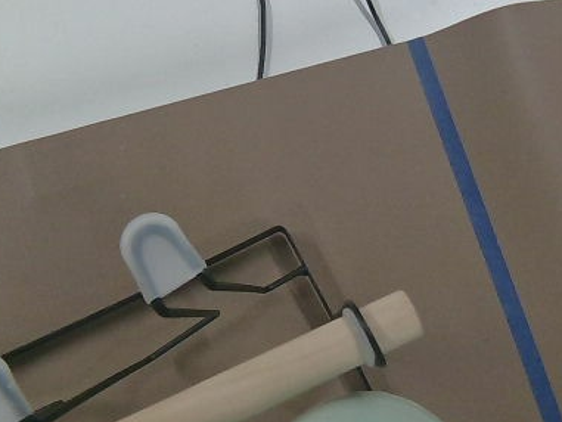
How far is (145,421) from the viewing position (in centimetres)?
18.4

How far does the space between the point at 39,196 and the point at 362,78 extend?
193mm

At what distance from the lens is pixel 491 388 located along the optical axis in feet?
1.170

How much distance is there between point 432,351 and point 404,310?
0.188m

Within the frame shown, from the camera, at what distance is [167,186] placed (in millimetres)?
382

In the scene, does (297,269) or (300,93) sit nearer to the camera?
(297,269)

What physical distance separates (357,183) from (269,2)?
0.679 ft

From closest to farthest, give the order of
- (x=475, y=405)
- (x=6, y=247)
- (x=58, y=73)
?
(x=475, y=405) < (x=6, y=247) < (x=58, y=73)

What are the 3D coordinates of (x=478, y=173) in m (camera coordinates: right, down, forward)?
(0.111, -0.021, 0.379)

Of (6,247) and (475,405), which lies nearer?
(475,405)

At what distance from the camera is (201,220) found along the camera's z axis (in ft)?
1.240

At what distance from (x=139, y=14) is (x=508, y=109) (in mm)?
287

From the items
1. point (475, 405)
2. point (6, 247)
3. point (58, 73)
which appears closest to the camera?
point (475, 405)

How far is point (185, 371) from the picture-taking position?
1.186 feet

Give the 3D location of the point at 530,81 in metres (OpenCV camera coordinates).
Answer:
(0.144, -0.075, 0.387)

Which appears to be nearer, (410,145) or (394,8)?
(410,145)

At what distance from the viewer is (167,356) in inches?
14.31

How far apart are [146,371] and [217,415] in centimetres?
18.9

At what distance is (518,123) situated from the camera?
38.3cm

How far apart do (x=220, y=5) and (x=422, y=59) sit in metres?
0.193

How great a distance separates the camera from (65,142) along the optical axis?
0.389 metres

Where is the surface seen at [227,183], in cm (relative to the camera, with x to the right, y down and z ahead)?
(-2.9, -1.5, 38.1)

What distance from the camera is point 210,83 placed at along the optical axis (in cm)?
50.5
